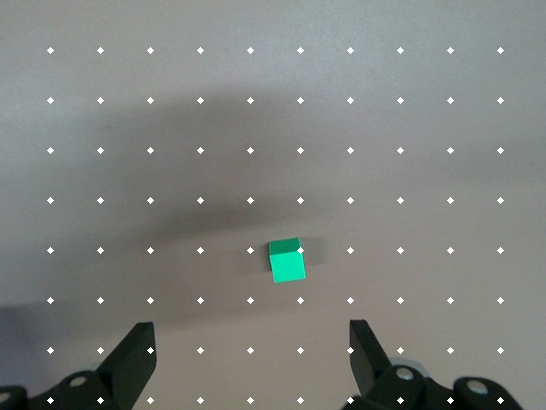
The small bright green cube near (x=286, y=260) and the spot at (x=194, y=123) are 0.175 meters apart.
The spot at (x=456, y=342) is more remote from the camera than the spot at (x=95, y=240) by 0.058 meters.
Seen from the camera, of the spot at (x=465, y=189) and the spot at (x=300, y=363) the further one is the spot at (x=300, y=363).
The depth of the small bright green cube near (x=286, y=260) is 0.361 meters.
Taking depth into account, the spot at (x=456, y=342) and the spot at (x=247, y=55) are 0.448 meters apart.
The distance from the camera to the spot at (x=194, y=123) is 0.342 meters.
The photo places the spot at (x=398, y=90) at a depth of 0.333 meters.
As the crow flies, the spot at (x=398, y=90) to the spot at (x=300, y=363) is 0.368 meters.
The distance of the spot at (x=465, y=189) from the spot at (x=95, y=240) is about 0.431 meters.
